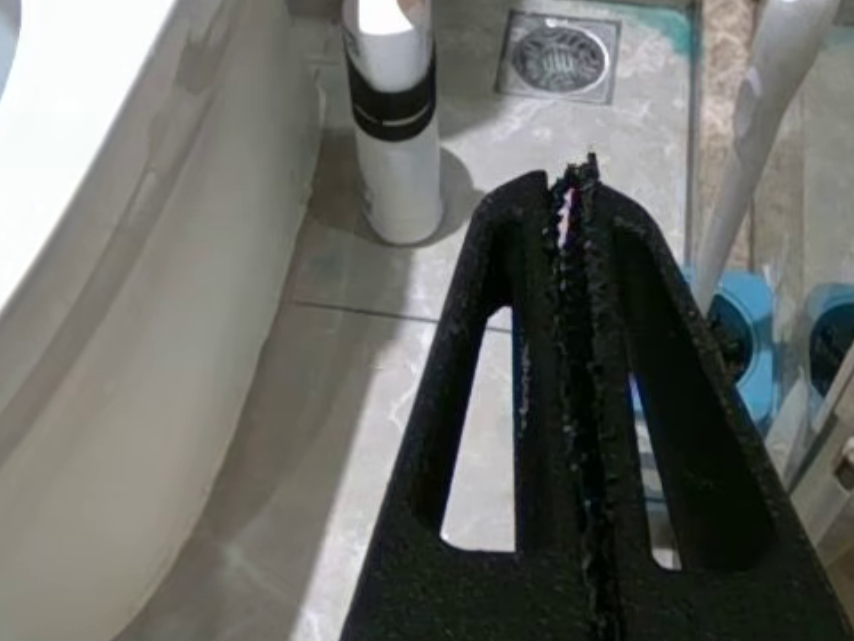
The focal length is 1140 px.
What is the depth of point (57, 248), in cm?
41.0
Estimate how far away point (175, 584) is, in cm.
74.1
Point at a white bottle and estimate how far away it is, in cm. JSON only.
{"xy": [397, 91], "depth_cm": 73.4}
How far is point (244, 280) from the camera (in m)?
0.785
